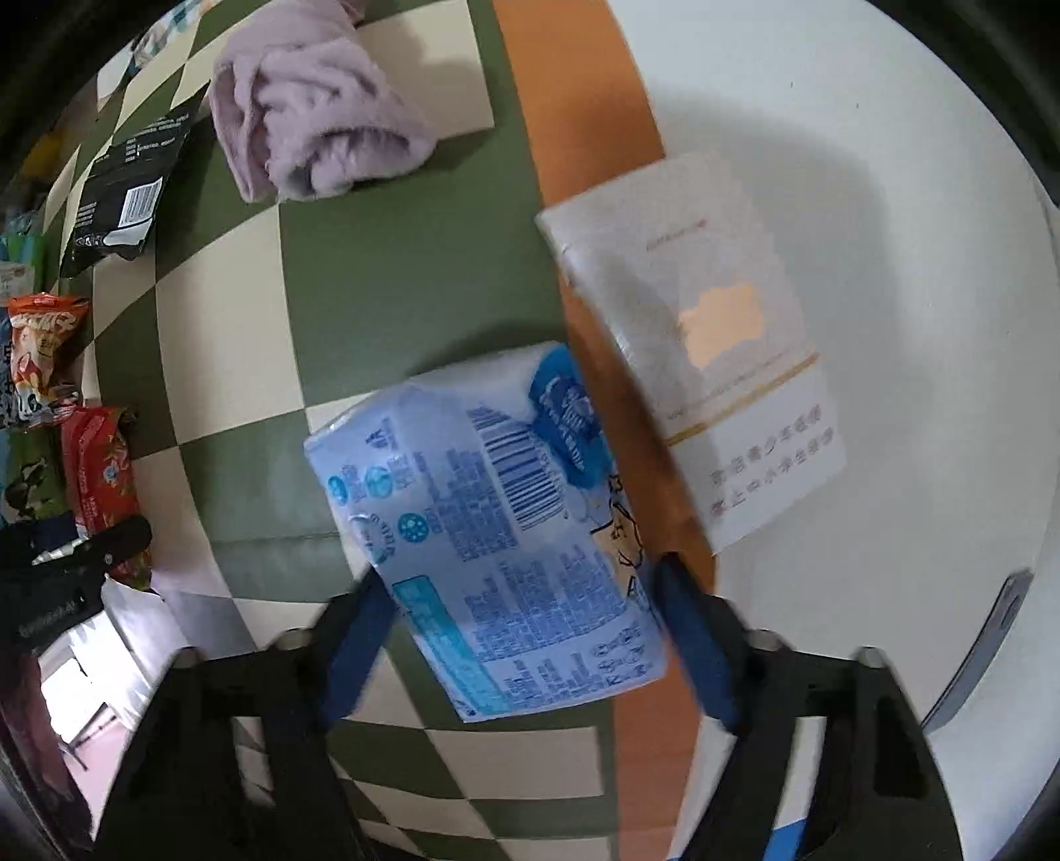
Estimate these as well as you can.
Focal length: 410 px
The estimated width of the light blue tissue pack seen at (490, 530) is 0.059m.
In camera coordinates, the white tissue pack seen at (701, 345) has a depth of 0.102m.
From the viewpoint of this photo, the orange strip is 0.090m away.
